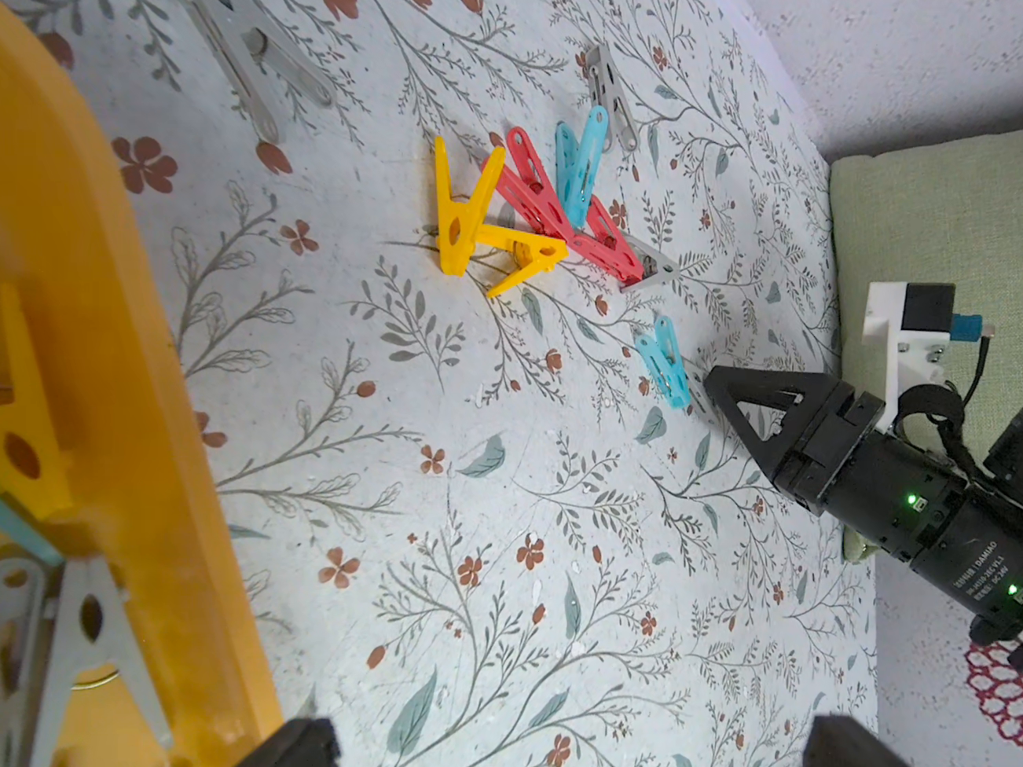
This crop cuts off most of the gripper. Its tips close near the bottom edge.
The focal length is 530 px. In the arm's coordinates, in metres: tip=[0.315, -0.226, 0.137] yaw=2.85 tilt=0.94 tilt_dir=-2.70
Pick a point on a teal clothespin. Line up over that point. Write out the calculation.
Teal clothespin: pixel (576, 151)
Going straight down, the gripper lands at: (315, 627)
Offset right in the image: about 0.130 m
Offset up in the image: about 0.231 m
Image right, in the arm's axes = (cos(yaw), sin(yaw)) = (cos(2.85), sin(2.85)) = (-0.958, 0.287)
Image up, in the arm's axes = (-sin(yaw), cos(yaw)) = (-0.287, -0.958)
Move = offset right * image right + offset up * image up = 0.130 * (-0.958, 0.287) + 0.231 * (-0.287, -0.958) = (-0.191, -0.184) m
New position = tip + move = (0.315, -0.226) + (-0.191, -0.184) = (0.124, -0.410) m
Distance to move = sqrt((-0.191)^2 + (-0.184)^2) = 0.265 m
Lined up before the move (within 0.02 m)? 0.265 >= 0.02, so no
